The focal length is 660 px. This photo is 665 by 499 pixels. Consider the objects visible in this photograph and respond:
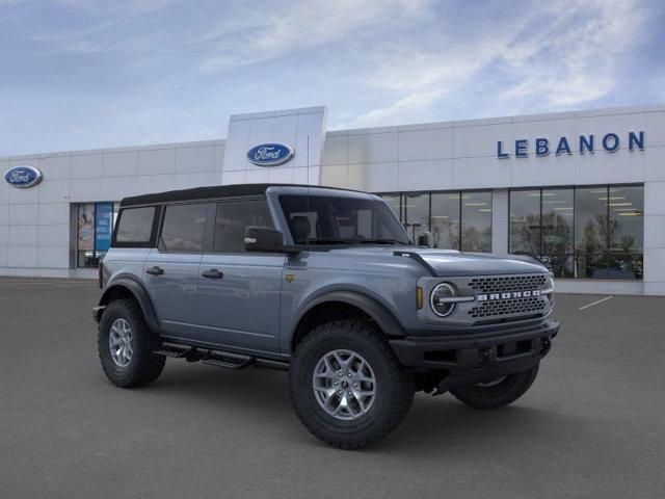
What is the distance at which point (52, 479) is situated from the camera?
13.3ft

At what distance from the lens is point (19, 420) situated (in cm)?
543

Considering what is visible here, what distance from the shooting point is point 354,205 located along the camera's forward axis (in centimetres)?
625

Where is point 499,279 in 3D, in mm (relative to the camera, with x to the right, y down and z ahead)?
(1236, 220, 4918)

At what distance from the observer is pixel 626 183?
2288 cm

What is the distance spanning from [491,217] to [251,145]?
33.1 feet

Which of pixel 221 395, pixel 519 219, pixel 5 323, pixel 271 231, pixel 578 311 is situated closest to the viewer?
pixel 271 231

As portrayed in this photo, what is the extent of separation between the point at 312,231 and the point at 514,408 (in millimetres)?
2472

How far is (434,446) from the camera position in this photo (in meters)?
4.86

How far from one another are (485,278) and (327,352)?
1270 millimetres

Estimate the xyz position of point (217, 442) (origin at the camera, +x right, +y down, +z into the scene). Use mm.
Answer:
(-843, 1415, 4871)

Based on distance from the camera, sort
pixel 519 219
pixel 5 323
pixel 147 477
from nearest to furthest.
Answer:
pixel 147 477 → pixel 5 323 → pixel 519 219

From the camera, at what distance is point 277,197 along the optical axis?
18.9ft

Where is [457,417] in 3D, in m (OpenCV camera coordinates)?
(1.08, 1.45, 5.73)

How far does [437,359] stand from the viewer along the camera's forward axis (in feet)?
14.9

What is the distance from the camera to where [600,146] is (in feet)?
75.1

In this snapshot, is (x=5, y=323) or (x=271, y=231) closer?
(x=271, y=231)

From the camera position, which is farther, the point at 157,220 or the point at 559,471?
the point at 157,220

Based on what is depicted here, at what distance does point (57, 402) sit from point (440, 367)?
365 centimetres

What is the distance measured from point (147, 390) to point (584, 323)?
9.39 metres

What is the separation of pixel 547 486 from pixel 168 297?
3837 mm

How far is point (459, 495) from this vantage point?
386cm
